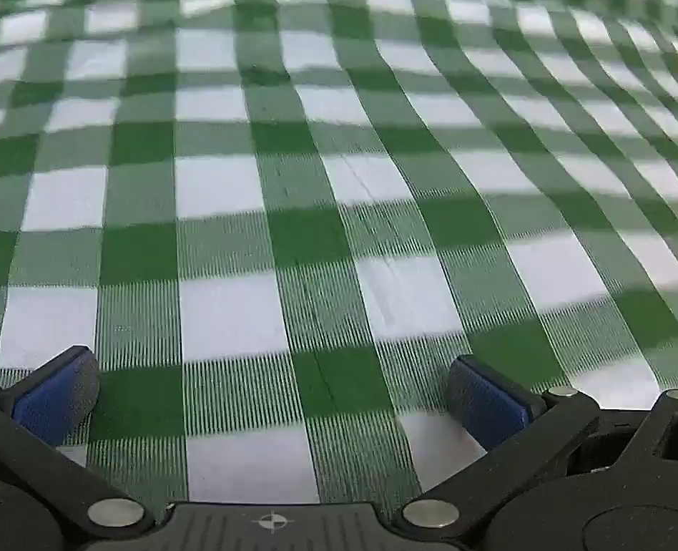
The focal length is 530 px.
Input: Which is the more faraway one, pixel (255, 80) or pixel (130, 280)? Return JSON.
Output: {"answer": "pixel (255, 80)"}
Input: Pixel (672, 360) from pixel (626, 157), distance? Use cm. Return JSON.
Output: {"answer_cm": 15.2}
Input: depth of pixel (626, 157)
Use cm. Return JSON.
Output: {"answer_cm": 28.8}
Input: please estimate depth for pixel (672, 360)
Use cm. Return JSON.
Output: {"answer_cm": 18.5}
Input: What's the range from the camera to pixel (361, 233)? Use cm. Return JSON.
Output: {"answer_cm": 20.2}
Input: Report the depth value at pixel (235, 132). Use cm. Return JSON.
Output: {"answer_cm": 23.5}
